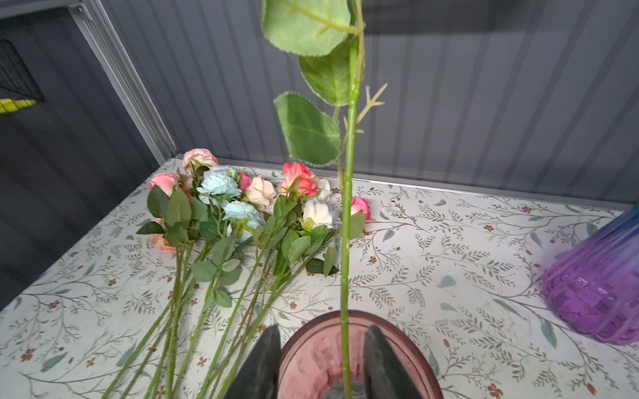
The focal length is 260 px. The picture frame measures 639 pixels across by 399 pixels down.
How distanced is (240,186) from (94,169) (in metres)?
0.378

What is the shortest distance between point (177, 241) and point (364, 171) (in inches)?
16.60

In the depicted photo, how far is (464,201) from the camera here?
1.698ft

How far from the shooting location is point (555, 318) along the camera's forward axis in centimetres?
35.6

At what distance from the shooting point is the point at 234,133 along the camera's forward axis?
0.680 metres

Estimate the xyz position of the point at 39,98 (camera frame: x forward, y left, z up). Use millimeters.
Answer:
(393, 425, 145)

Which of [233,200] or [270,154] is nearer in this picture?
[233,200]

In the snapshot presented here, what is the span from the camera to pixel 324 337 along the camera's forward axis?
17.5cm

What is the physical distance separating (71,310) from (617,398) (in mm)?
769

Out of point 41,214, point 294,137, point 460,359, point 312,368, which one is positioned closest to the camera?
point 294,137

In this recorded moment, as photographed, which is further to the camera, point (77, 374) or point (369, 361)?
point (77, 374)

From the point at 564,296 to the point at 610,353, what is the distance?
0.255 feet

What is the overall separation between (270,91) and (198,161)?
0.220 m

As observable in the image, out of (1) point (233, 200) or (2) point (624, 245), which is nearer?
(2) point (624, 245)

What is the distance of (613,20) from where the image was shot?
13.44 inches

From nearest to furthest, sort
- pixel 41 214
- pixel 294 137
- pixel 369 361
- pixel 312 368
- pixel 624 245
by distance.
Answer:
pixel 369 361 → pixel 294 137 → pixel 312 368 → pixel 624 245 → pixel 41 214

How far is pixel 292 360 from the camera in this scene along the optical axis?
0.541ft

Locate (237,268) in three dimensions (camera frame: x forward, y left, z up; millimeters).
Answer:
(459, 144, -112)

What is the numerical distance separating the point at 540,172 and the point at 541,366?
1.136ft

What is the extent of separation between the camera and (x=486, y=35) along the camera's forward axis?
39.2 centimetres

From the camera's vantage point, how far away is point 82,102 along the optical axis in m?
0.576

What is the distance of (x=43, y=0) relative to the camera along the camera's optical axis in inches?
18.75

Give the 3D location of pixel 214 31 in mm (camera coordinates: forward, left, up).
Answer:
(517, 212, 318)
